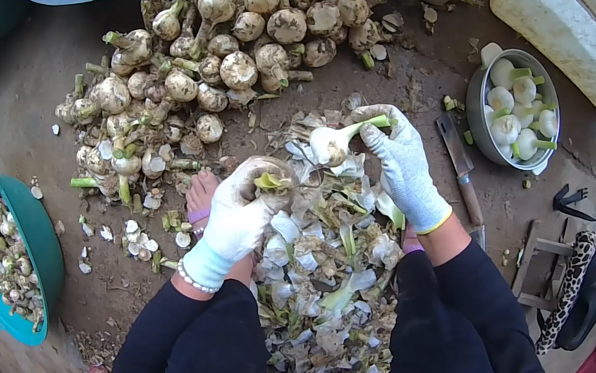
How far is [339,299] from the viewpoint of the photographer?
0.54 meters

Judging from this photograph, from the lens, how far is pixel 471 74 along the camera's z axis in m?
0.50

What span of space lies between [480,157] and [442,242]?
0.33 meters

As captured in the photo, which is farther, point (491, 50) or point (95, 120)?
point (95, 120)

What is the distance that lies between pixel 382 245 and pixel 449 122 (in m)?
0.27

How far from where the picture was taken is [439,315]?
11.15 inches

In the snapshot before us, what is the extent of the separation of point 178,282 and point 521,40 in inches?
31.14

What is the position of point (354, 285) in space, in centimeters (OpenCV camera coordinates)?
(11.3, 19.6, 55.8)

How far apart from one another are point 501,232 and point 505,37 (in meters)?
0.43

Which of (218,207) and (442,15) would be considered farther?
(442,15)

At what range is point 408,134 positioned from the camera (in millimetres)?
318

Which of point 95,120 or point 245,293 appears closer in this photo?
point 245,293

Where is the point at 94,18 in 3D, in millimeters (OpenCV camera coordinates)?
(-482, -387, 495)

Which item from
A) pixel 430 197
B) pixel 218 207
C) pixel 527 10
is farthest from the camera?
pixel 527 10

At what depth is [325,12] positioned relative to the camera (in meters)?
0.40

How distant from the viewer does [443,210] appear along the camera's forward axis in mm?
311

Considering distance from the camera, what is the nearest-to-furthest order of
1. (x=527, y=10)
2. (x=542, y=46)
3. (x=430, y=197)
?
(x=430, y=197) < (x=527, y=10) < (x=542, y=46)

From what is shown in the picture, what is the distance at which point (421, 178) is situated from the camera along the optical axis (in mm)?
307

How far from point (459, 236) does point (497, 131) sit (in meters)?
0.29

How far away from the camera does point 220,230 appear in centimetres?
28.1

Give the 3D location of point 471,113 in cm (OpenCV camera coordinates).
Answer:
(33.8, -13.2, 49.0)

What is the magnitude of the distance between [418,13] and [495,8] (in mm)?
191

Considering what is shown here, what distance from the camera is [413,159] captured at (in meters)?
0.31
